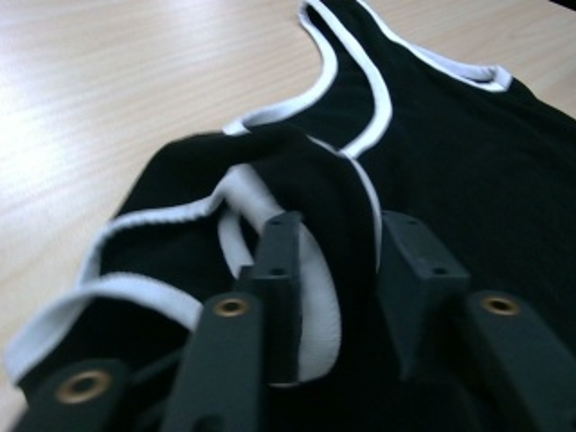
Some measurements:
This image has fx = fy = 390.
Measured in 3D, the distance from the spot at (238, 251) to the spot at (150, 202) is 55 mm.
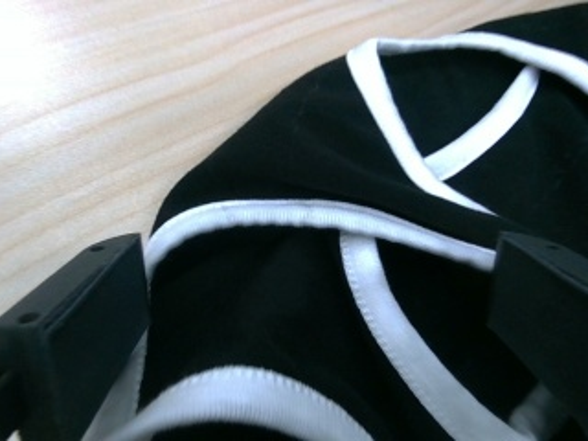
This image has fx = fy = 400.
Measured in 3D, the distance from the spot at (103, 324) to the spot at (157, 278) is 29 mm.
